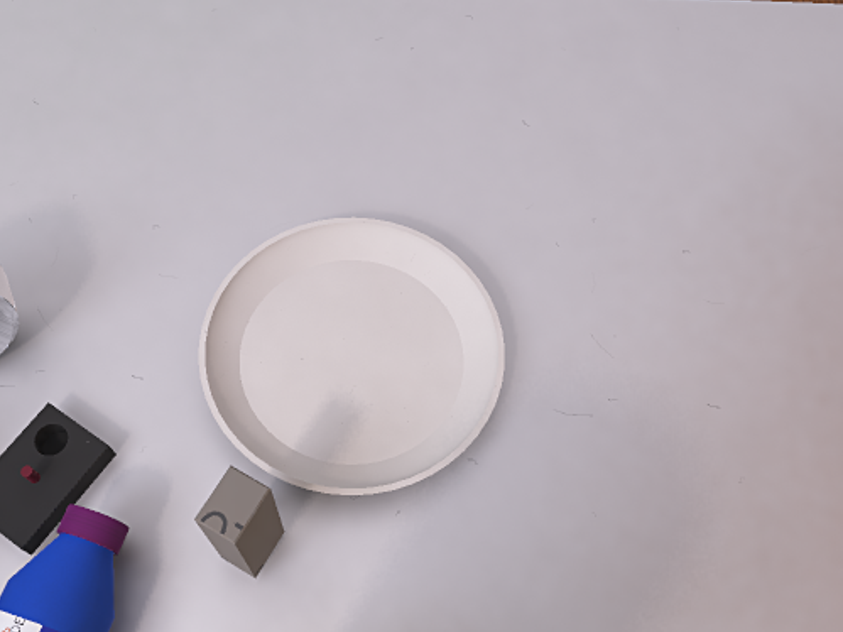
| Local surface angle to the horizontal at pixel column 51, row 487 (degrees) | 0 deg |
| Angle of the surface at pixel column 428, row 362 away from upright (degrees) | 90 deg |
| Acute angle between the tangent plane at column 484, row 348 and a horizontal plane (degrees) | 38 deg |
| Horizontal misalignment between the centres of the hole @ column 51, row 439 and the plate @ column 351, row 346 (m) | 0.16 m |
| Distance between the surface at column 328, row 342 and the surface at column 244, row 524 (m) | 0.14 m |
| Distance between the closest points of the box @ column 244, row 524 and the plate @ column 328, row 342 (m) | 0.02 m |
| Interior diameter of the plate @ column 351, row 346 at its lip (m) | 0.15 m |
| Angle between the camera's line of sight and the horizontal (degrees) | 62 deg |
